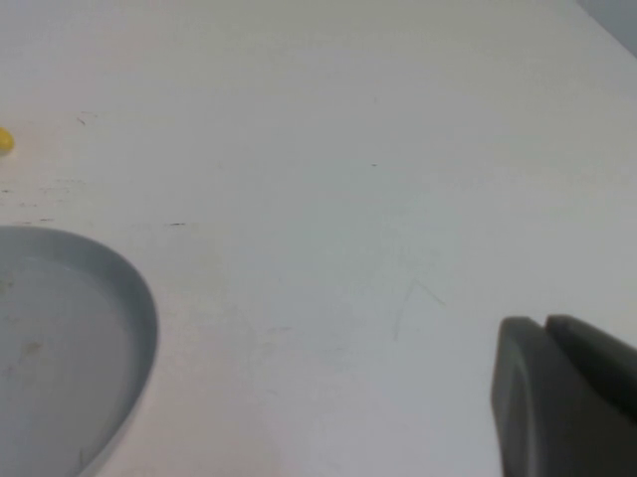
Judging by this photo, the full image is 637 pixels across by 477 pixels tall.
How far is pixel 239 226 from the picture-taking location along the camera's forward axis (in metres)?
0.373

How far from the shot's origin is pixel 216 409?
27.5 centimetres

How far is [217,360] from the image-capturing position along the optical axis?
0.295 metres

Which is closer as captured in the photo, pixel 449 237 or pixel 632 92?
pixel 449 237

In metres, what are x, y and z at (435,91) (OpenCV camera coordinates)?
(0.102, -0.137, 0.518)

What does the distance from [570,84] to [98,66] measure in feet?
1.364

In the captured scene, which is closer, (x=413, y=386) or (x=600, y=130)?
(x=413, y=386)

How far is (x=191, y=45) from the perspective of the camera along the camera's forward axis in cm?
57.2

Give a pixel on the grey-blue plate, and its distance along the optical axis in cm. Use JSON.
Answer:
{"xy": [60, 348], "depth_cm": 29.6}

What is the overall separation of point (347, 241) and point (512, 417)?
28.6 centimetres

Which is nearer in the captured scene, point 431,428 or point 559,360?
point 559,360

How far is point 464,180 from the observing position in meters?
0.420

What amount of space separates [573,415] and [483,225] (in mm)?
313

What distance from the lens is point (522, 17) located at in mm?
657

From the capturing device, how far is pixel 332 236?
1.211 feet

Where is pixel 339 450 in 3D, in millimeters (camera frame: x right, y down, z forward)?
(10, 86, 262)

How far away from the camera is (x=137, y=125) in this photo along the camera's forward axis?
458 mm

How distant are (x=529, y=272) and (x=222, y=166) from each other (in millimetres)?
214
